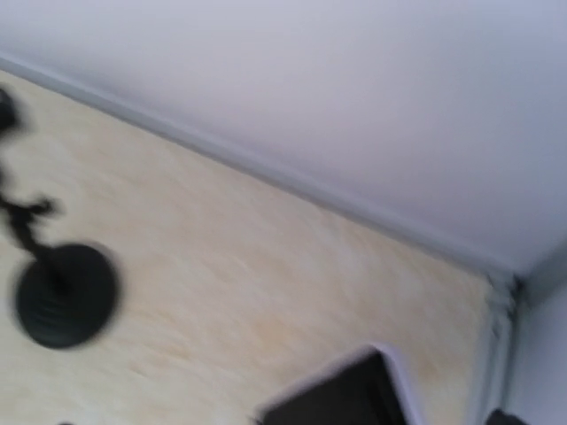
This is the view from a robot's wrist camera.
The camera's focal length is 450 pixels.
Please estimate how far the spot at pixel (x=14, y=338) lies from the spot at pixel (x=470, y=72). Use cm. 49.5
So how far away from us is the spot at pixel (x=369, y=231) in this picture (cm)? 52.5
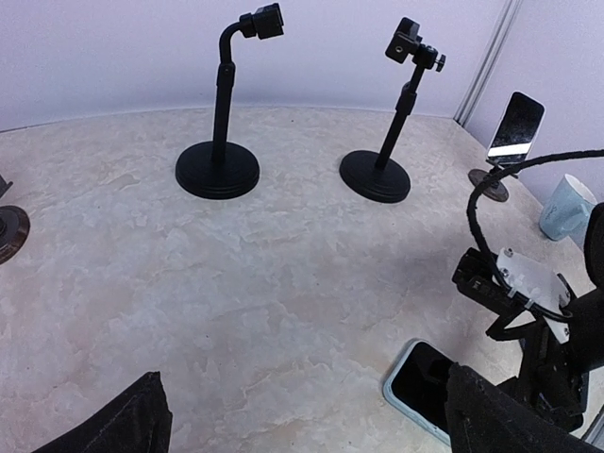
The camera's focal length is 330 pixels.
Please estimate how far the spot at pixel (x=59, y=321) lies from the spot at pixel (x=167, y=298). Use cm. 10.9
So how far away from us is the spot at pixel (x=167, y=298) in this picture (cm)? 28.8
